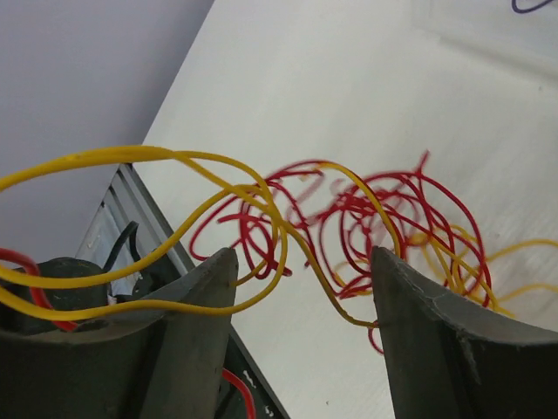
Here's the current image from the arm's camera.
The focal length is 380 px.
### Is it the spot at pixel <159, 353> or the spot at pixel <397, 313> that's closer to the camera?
The spot at pixel <159, 353>

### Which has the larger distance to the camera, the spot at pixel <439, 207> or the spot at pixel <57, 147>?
The spot at pixel <57, 147>

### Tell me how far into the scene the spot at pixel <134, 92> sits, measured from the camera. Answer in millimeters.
557 millimeters

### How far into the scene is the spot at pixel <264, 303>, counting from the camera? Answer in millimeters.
314 millimeters

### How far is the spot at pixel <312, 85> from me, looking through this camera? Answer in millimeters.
335 millimeters

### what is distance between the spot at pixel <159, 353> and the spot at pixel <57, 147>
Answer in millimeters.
558 millimeters

